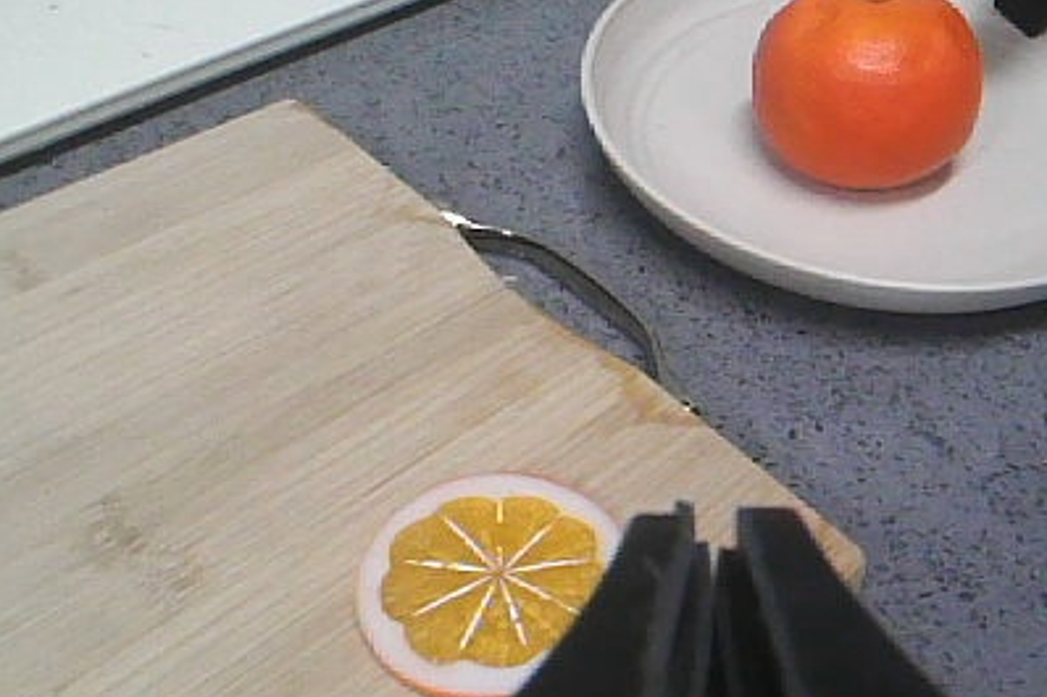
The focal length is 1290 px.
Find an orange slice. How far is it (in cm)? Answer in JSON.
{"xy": [480, 577], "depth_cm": 27.8}
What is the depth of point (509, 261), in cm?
37.9
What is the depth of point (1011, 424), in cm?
35.0
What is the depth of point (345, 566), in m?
0.283
